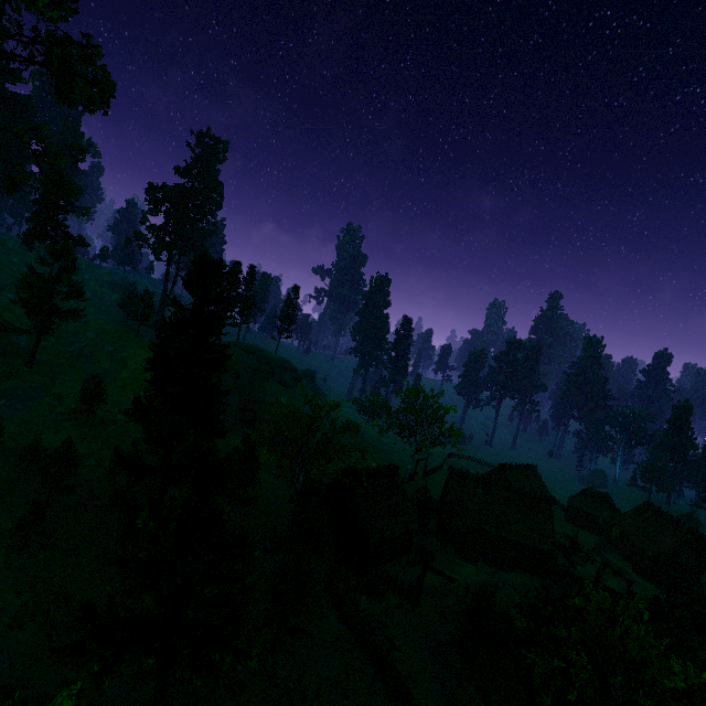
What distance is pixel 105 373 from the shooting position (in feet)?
174

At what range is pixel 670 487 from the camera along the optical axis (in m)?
76.9

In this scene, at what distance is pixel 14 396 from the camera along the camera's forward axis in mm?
40250

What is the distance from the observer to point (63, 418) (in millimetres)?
41156

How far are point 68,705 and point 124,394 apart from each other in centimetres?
5341

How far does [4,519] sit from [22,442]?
11.9 m

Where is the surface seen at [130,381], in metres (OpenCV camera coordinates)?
(-33.77, 4.27, 53.62)

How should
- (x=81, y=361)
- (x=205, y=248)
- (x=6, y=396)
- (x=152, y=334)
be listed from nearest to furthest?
(x=6, y=396), (x=81, y=361), (x=152, y=334), (x=205, y=248)

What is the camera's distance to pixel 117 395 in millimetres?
51000

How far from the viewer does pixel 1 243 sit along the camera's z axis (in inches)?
2972

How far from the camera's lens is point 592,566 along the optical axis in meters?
46.2

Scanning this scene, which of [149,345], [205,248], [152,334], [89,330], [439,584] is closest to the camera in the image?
[149,345]

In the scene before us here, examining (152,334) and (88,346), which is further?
(152,334)

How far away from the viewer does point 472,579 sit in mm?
35562

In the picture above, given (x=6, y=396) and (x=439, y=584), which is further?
(x=6, y=396)

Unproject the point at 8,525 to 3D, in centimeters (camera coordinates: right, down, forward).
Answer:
(-2670, 1337, 2734)

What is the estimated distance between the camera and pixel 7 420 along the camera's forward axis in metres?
38.0

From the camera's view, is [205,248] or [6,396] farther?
[205,248]

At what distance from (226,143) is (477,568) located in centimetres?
8508

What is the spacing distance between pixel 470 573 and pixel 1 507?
42681 millimetres

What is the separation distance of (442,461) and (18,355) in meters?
74.8

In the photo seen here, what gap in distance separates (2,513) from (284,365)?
160ft

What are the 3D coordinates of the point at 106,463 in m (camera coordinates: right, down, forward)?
(-26.50, 11.91, 37.94)
